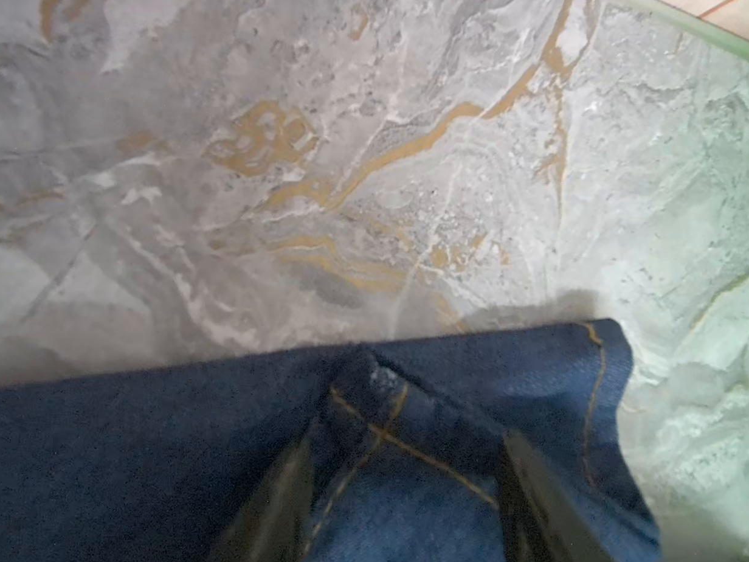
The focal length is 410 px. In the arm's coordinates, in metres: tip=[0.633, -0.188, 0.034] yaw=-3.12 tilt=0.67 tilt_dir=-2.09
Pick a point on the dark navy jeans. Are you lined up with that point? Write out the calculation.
Dark navy jeans: at (101, 474)
Spot straight below the gripper: (387, 443)
Error right in the image ≈ -0.060 m
Error up in the image ≈ 0.002 m
Image right, in the arm's axes = (cos(yaw), sin(yaw)) = (cos(-3.12), sin(-3.12)) = (-1.000, -0.022)
Image up, in the arm's axes = (-sin(yaw), cos(yaw)) = (0.022, -1.000)
Move = error right * image right + error up * image up = -0.060 * (-1.000, -0.022) + 0.002 * (0.022, -1.000) = (0.060, -0.001) m
Goal = tip + move = (0.633, -0.188) + (0.060, -0.001) = (0.693, -0.189) m
Distance to move = sqrt(0.060^2 + (-0.001)^2) = 0.060 m
Lined up (within 0.02 m)? 0.060 >= 0.02, so no
